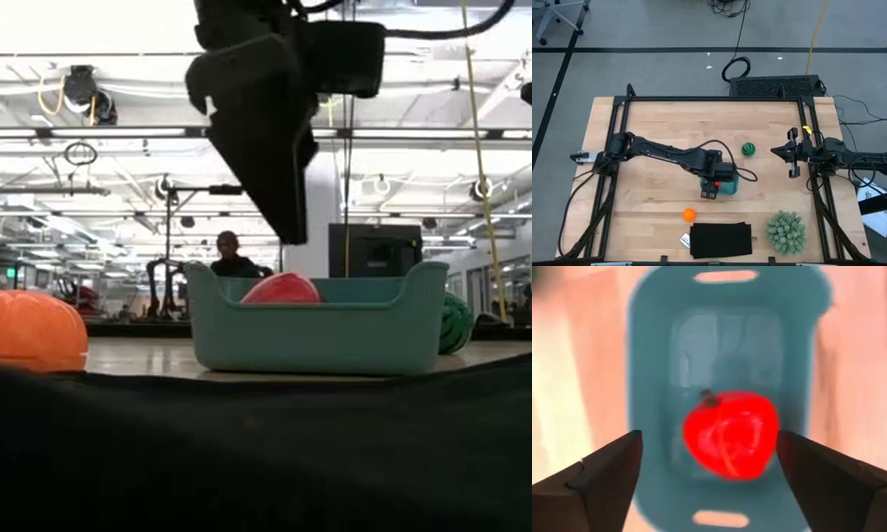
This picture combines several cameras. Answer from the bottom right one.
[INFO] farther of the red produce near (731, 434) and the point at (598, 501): The red produce near (731, 434)
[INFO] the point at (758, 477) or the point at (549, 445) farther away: The point at (549, 445)
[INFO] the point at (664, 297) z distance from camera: 15.5 cm
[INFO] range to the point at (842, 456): 8.2 cm
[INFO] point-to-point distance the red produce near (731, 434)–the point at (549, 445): 16.8 cm
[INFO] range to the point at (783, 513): 13.7 cm
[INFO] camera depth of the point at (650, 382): 15.0 cm
